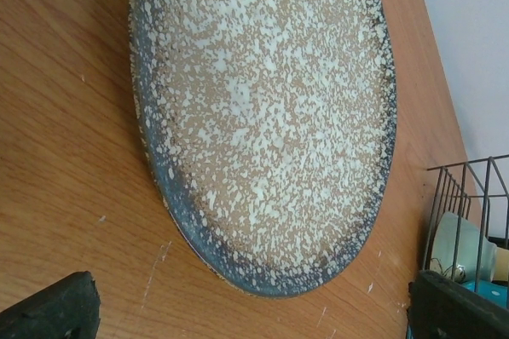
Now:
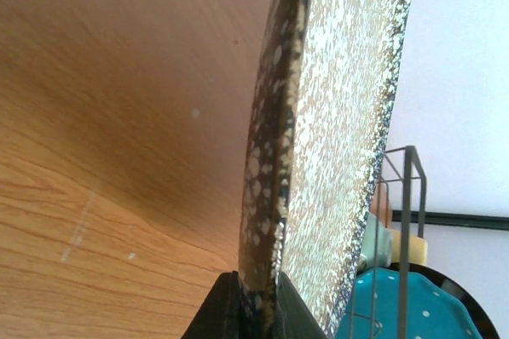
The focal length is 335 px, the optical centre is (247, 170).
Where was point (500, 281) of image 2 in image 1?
out of view
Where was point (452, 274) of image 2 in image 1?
out of view
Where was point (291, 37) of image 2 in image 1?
moved
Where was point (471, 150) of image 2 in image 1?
out of view
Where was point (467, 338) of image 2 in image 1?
out of view
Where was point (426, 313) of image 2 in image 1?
out of view
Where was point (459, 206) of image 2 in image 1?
out of view
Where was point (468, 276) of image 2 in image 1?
out of view
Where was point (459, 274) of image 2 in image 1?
out of view
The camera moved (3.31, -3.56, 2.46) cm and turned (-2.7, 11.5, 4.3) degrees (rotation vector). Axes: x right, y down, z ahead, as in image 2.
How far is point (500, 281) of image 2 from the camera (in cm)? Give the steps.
Same point in image 1: out of view, so can't triangulate
Depth by eye ≈ 86.0 cm
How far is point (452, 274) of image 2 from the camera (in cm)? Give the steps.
Same point in image 1: out of view, so can't triangulate
Depth by eye ≈ 91.5 cm
